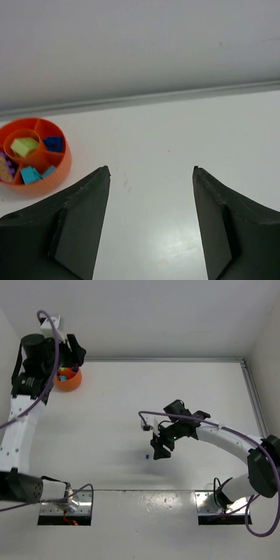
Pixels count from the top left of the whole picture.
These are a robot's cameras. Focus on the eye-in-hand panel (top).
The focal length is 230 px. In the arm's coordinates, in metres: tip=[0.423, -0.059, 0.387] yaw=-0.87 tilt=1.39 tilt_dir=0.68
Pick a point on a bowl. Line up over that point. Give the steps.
Bowl: at (51, 177)
Spot straight below the gripper: (131, 244)
Gap right in the picture ≈ -0.157 m
Gap up in the picture ≈ 0.102 m
Picture right, in the arm's axes = (cos(yaw), sin(yaw)) = (cos(-0.87), sin(-0.87)) = (0.645, -0.764)
Picture up, in the arm's axes = (-sin(yaw), cos(yaw)) = (0.764, 0.645)
Move = gap right × picture right + gap up × picture up = -0.157 × (0.645, -0.764) + 0.102 × (0.764, 0.645) = (-0.023, 0.186) m
Target = tip + move = (0.423, -0.059) + (-0.023, 0.186) = (0.400, 0.127) m
Distance to move = √((-0.023)² + 0.186²) = 0.187 m
Lined up to begin with (within 0.02 m)? 0.187 ≥ 0.02, so no
